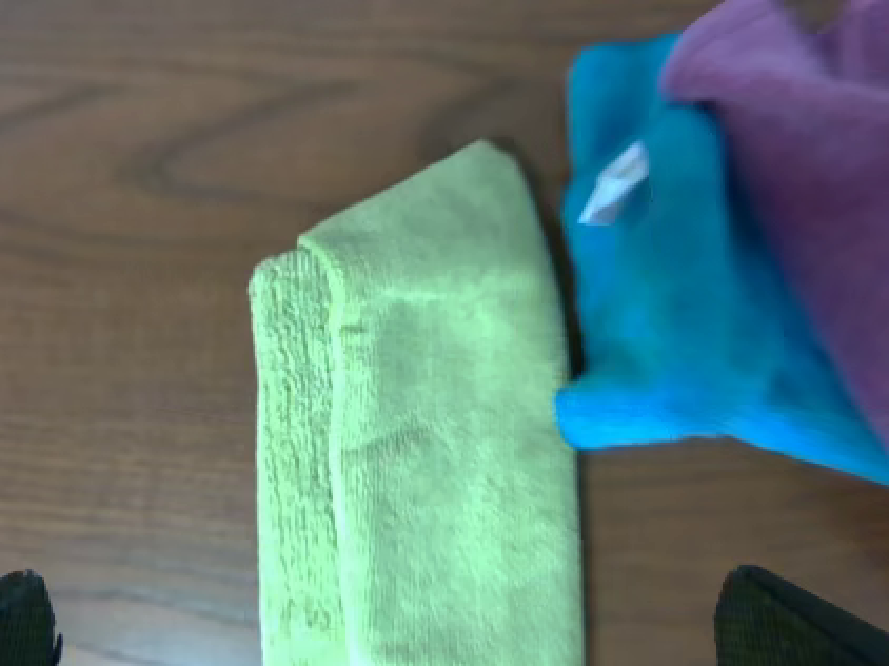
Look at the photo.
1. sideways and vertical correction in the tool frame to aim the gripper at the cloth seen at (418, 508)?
1.5 centimetres right, 7.4 centimetres down
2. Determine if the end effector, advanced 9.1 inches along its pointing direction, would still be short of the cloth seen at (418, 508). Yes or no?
no
